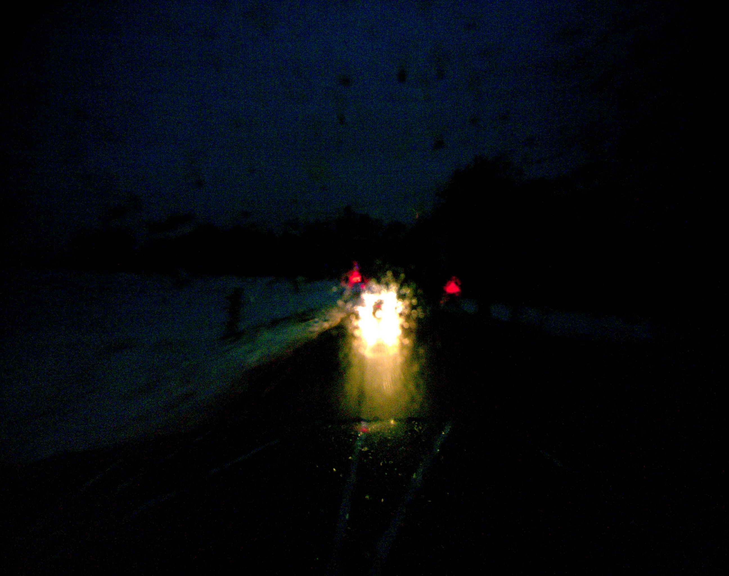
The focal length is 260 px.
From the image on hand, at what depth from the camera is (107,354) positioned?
573 cm

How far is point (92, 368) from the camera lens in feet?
16.0

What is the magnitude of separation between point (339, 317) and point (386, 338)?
5.55 metres

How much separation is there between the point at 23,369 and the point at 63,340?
2.36 meters

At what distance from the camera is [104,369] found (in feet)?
15.8

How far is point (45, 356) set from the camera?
5127 mm

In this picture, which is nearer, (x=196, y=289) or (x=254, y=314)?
(x=254, y=314)

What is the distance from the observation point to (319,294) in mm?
30000

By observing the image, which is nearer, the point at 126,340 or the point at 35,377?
the point at 35,377

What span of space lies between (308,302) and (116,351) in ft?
52.9

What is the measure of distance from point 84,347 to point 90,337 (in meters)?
1.26

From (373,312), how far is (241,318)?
31.2 ft

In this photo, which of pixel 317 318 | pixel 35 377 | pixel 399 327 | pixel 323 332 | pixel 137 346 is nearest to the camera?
pixel 35 377

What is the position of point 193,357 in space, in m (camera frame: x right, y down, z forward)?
(-3.98, 1.54, 5.91)

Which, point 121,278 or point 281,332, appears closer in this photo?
point 281,332

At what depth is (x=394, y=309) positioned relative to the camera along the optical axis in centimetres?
2198

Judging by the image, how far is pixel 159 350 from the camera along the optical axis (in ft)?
20.8

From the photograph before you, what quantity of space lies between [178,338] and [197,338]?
48 centimetres

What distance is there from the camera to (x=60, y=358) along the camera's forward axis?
204 inches

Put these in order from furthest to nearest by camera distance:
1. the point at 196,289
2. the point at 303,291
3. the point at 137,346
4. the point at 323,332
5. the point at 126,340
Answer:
the point at 303,291 > the point at 196,289 > the point at 323,332 > the point at 126,340 > the point at 137,346

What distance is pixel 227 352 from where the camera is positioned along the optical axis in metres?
6.26

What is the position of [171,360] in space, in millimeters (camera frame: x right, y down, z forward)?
(-4371, 1560, 5757)

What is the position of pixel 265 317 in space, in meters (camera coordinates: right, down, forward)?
(-5.01, 1.31, 12.78)
